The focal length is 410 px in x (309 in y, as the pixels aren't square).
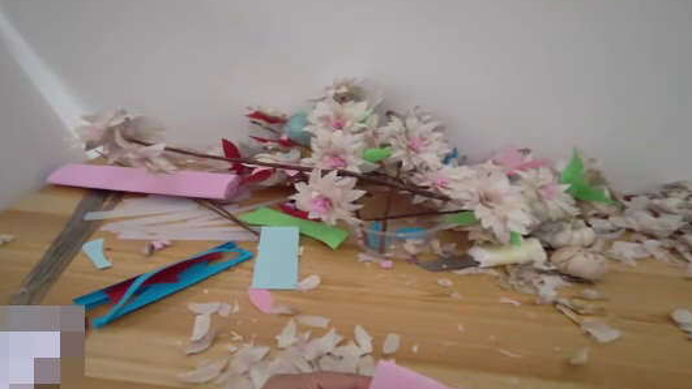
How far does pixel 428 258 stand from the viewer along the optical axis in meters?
0.424

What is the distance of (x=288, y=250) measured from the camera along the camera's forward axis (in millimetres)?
415

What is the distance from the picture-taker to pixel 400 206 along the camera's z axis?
0.436 m

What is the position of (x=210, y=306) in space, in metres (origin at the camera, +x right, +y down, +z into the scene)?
(-0.115, 0.127, 0.338)

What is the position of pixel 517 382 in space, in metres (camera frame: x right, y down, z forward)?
(0.122, 0.178, 0.297)

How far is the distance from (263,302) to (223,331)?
0.046 metres

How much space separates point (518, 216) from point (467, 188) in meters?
0.056

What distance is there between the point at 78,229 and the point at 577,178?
548 millimetres

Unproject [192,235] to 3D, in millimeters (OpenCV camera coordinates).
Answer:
(-163, 58, 427)

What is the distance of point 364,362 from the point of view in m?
0.294

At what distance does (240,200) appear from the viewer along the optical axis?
500 millimetres

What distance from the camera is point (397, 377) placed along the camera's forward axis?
198 mm

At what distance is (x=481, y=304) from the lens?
367 millimetres

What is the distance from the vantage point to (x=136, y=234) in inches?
16.64

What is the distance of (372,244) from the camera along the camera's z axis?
41.7cm

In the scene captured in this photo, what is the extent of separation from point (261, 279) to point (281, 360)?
0.346 ft

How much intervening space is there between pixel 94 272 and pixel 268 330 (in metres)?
0.188
